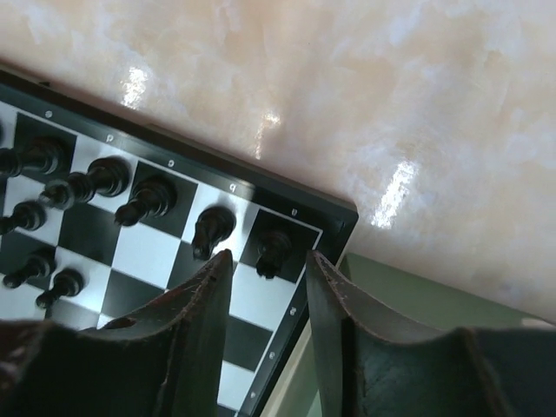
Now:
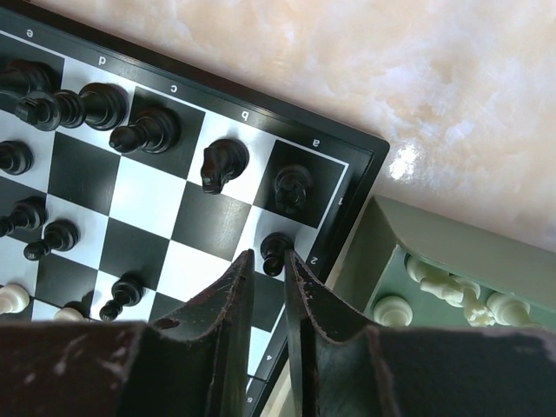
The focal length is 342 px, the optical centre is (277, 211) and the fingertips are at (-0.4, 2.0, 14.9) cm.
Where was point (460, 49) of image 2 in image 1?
[421, 133]
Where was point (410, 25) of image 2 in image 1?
[377, 113]
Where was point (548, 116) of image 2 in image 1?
[499, 191]
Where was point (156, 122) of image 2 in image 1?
[155, 193]
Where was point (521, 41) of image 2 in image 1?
[472, 128]
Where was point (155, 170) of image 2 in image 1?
[154, 230]
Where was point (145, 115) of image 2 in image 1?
[145, 187]
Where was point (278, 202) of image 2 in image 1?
[260, 262]
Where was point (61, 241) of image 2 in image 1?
[68, 289]
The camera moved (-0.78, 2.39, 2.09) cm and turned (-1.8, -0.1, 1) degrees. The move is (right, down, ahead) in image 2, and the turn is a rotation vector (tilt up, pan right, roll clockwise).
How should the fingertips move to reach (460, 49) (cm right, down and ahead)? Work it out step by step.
In image 1: (421, 133)
Lens distortion: small
Without the rotation = (421, 133) rotated by (1.8, 0.1, -1) degrees = (421, 119)
Shift in y = 119 - 49 = 70 px
Pixels from centre = 119 - 211 = -92 px
Depth = (focal length × move down - pixels from centre × move ahead) / shift = (342 × 2.39 - (-92) × 2.09) / 70 = (817.38 - (-192.28)) / 70 = 1009.66 / 70 = 14.4 cm
Right of the camera = (x - centre x) × depth / focal length = (460 - 277) × 14.4 / 342 = 7.7 cm
Down from the camera = (y - centre y) × depth / focal length = (49 - 211) × 14.4 / 342 = -6.8 cm
From the fingertips = (right, down, depth) - fingertips = (7.7, -6.8, 14.4) - (-0.4, 2.0, 14.9) = (8.1, -8.8, -0.5) cm
If I closed now, would that point be between the fingertips? no
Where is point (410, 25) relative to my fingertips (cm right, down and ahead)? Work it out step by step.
In image 1: (377, 113)
Lens distortion: small
Without the rotation = (377, 113) rotated by (1.8, 0.1, -1) degrees = (377, 99)
Shift in y = 99 - 25 = 74 px
Pixels from centre = 99 - 211 = -112 px
Depth = (focal length × move down - pixels from centre × move ahead) / shift = (342 × 2.39 - (-112) × 2.09) / 74 = (817.38 - (-234.08)) / 74 = 1051.46 / 74 = 14.2 cm
Right of the camera = (x - centre x) × depth / focal length = (410 - 277) × 14.2 / 342 = 5.5 cm
Down from the camera = (y - centre y) × depth / focal length = (25 - 211) × 14.2 / 342 = -7.7 cm
From the fingertips = (right, down, depth) - fingertips = (5.5, -7.7, 14.2) - (-0.4, 2.0, 14.9) = (5.9, -9.7, -0.7) cm
If I closed now, would that point be between the fingertips? no
